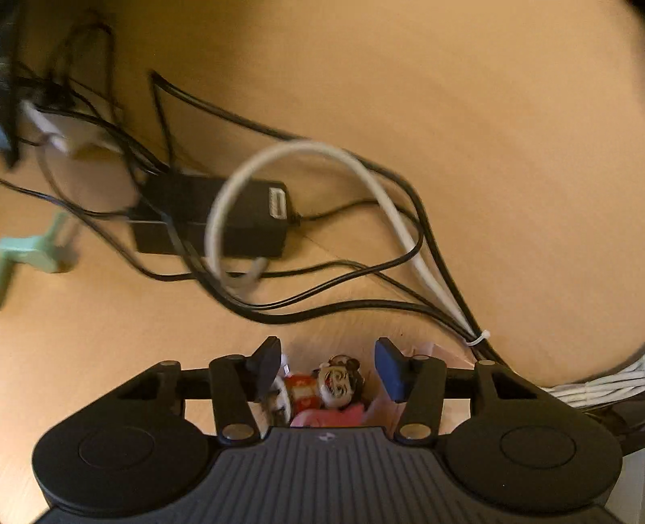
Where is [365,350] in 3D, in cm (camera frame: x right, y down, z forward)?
(2.7, 5.6, 21.9)

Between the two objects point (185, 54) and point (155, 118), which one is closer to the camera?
point (185, 54)

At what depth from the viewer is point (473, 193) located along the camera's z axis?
0.17 m

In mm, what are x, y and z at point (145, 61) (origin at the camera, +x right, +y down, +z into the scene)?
(-156, -182, 172)

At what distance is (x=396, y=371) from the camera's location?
0.11m

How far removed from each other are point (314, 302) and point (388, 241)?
2.89 inches

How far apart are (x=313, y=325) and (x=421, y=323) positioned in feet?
0.33

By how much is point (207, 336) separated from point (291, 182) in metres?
0.13

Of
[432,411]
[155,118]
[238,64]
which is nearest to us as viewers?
[432,411]

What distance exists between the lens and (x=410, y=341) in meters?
0.24

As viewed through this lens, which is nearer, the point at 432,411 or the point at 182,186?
the point at 432,411

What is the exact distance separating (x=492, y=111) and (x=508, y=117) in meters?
0.01

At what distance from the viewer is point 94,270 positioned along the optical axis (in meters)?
0.16

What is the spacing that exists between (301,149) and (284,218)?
0.206ft

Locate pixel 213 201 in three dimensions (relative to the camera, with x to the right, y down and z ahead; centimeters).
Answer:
(-7.6, -4.8, 18.3)

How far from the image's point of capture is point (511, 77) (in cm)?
11.6

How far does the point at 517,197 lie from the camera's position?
161 millimetres

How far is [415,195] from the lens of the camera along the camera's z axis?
17.0 cm

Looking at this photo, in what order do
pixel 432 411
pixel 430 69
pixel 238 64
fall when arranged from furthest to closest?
pixel 238 64 > pixel 430 69 > pixel 432 411

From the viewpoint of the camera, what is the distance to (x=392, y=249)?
0.23 meters

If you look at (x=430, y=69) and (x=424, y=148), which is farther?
(x=424, y=148)

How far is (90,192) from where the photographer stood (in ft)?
0.62

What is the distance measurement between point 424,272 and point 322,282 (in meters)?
0.08
